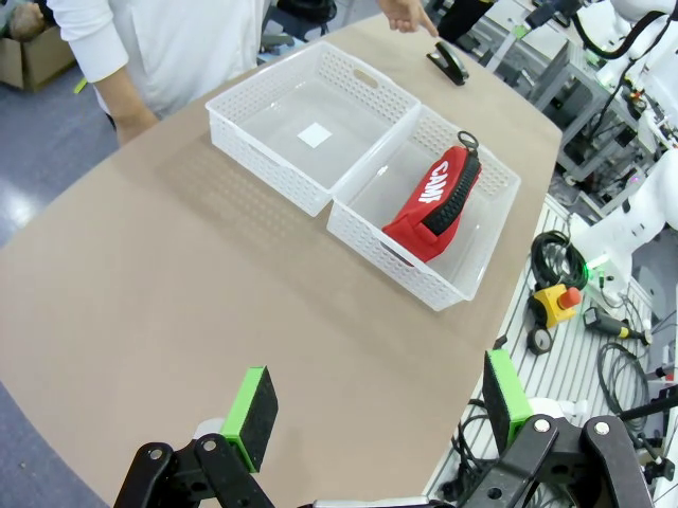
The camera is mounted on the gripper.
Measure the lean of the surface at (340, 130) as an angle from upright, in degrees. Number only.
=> 90
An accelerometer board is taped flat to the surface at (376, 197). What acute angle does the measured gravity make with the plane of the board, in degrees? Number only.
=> 90
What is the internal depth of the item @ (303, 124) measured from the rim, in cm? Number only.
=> 7.3
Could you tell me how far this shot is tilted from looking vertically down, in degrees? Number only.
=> 33
